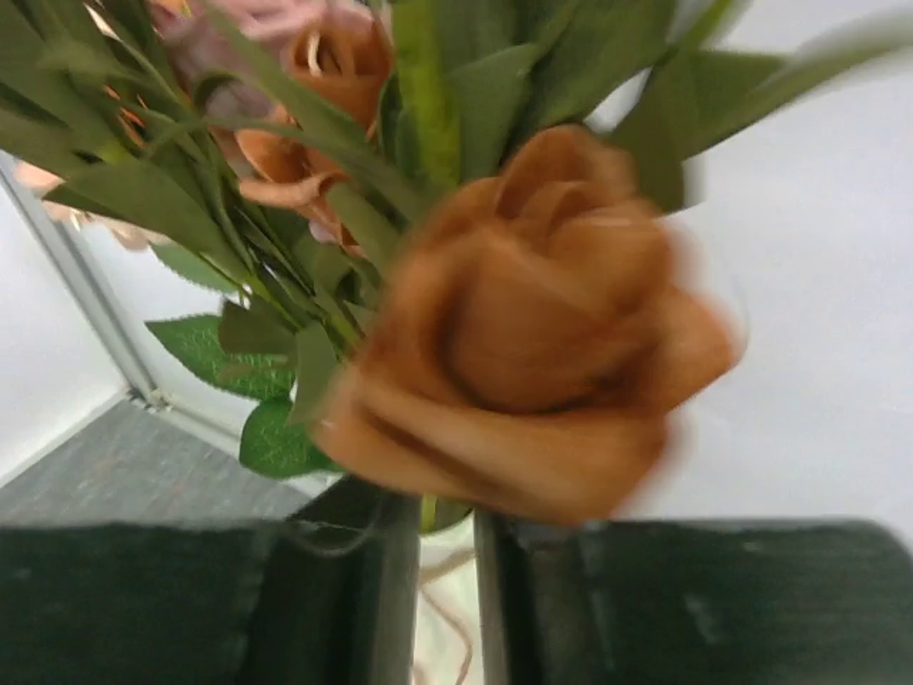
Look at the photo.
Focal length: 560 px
- From fingertips to the rust rose at (537, 341), what's the distance (centimeters)? No need to be exact. Digits only.
= 7
